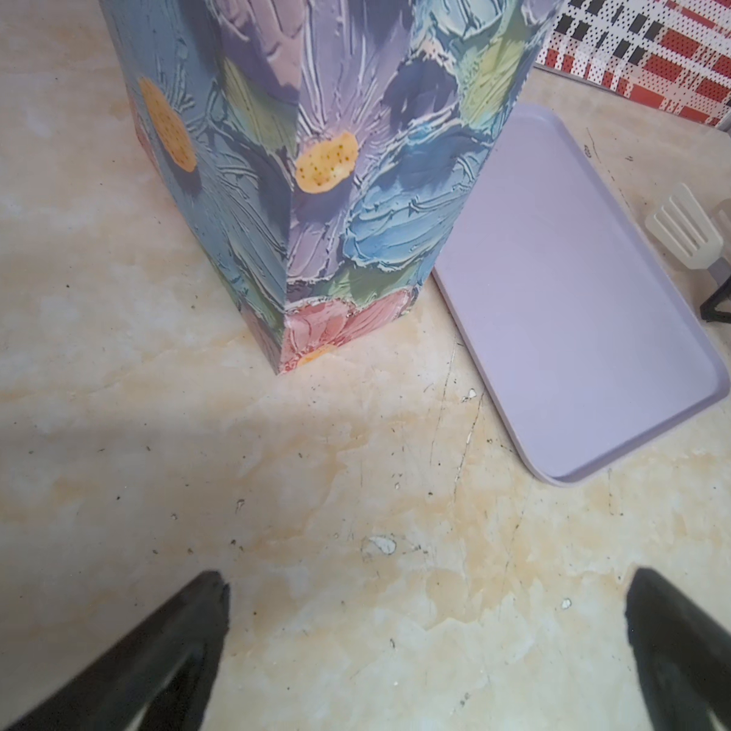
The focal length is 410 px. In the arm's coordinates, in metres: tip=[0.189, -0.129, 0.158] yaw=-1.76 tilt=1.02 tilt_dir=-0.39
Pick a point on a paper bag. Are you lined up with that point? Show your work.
Paper bag: pixel (315, 190)
Going straight down, the gripper lands at: (331, 609)
Gap right in the image: about -0.039 m
Gap up in the image: about 0.124 m
Image right, in the arm's axes = (cos(yaw), sin(yaw)) = (cos(-1.76), sin(-1.76)) = (-0.188, -0.982)
Image up, in the arm's axes = (-sin(yaw), cos(yaw)) = (0.982, -0.188)
Move = gap right * image right + gap up * image up = -0.039 * (-0.188, -0.982) + 0.124 * (0.982, -0.188) = (0.129, 0.015) m
Target = tip + move = (0.189, -0.129) + (0.129, 0.015) = (0.318, -0.114) m
Distance to move = sqrt(0.129^2 + 0.015^2) = 0.130 m
Lined up (within 0.02 m)? 0.130 >= 0.02, so no
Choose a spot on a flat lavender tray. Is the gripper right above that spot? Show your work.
Flat lavender tray: pixel (562, 284)
Going straight down, the gripper lands at: (331, 609)
Gap right in the image: about 0.187 m
Gap up in the image: about 0.249 m
Image right, in the arm's axes = (cos(yaw), sin(yaw)) = (cos(-1.76), sin(-1.76)) = (-0.188, -0.982)
Image up, in the arm's axes = (-sin(yaw), cos(yaw)) = (0.982, -0.188)
Move = gap right * image right + gap up * image up = 0.187 * (-0.188, -0.982) + 0.249 * (0.982, -0.188) = (0.209, -0.230) m
Target = tip + move = (0.189, -0.129) + (0.209, -0.230) = (0.398, -0.359) m
Distance to move = sqrt(0.209^2 + (-0.230)^2) = 0.311 m
Lined up (within 0.02 m)? 0.311 >= 0.02, so no
